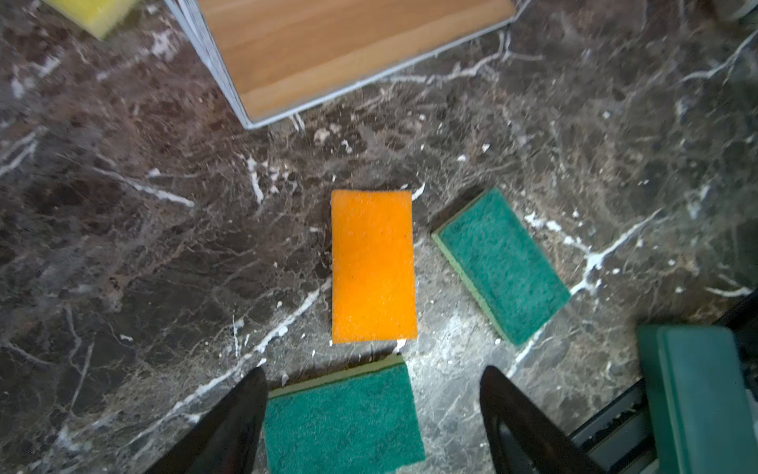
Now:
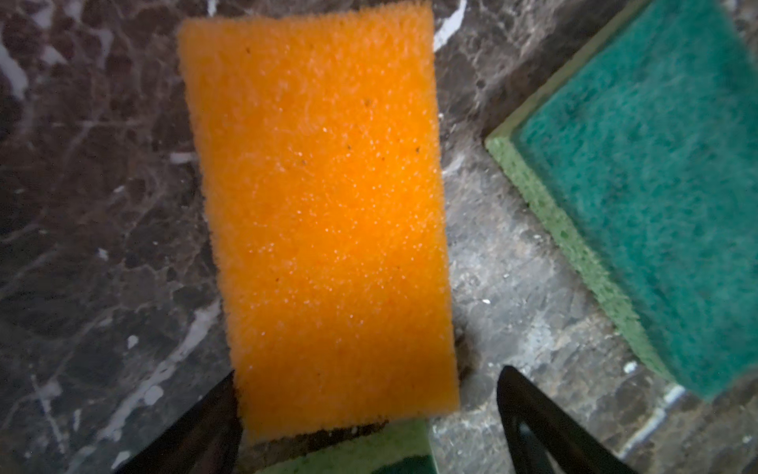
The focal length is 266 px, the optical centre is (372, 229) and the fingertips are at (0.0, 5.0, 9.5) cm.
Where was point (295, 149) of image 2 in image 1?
[363, 232]
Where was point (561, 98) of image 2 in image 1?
[453, 223]
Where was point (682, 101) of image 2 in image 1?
[495, 228]
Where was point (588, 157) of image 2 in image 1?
[464, 244]
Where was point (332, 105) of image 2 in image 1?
[377, 219]
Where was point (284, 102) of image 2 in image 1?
[362, 217]
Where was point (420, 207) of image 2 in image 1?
[405, 256]
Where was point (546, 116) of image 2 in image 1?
[448, 228]
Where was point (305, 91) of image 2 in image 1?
[369, 214]
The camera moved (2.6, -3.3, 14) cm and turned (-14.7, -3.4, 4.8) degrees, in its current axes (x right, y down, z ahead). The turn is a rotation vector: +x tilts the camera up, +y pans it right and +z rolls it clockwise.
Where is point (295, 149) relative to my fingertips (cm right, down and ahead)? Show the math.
Same point in image 1: (363, 232)
Lens distortion: small
Without the rotation = (363, 232) rotated by (14.7, 3.4, -4.8) degrees = (376, 163)
Parallax in x = 376 - 295 = 81 px
Pixels from centre = 376 - 372 = 4 px
Depth = (focal length × move right - pixels from centre × move ahead) / parallax = (266 × 2.6 - 4 × 14) / 81 = (691.6 - 56) / 81 = 635.6 / 81 = 7.8 cm
Right of the camera ≈ -2.3 cm
Down from the camera ≈ -2.2 cm
Offset = (right, down, depth) - fingertips = (-2.3, -2.2, 7.8) - (0.0, 5.0, 9.5) = (-2.3, -7.2, -1.7) cm
Between the fingers? no
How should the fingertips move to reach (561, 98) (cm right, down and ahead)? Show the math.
Same point in image 1: (453, 223)
Lens distortion: small
Without the rotation = (453, 223) rotated by (14.7, 3.4, -4.8) degrees = (471, 144)
Parallax in x = 471 - 561 = -90 px
Pixels from centre = 471 - 372 = 99 px
Depth = (focal length × move right - pixels from centre × move ahead) / parallax = (266 × 2.6 - 99 × 14) / (-90) = (691.6 - 1386) / (-90) = -694.4 / (-90) = 7.7 cm
Right of the camera ≈ 5.5 cm
Down from the camera ≈ -3.6 cm
Offset = (right, down, depth) - fingertips = (5.5, -3.6, 7.7) - (0.0, 5.0, 9.5) = (5.5, -8.6, -1.8) cm
Between the fingers? no
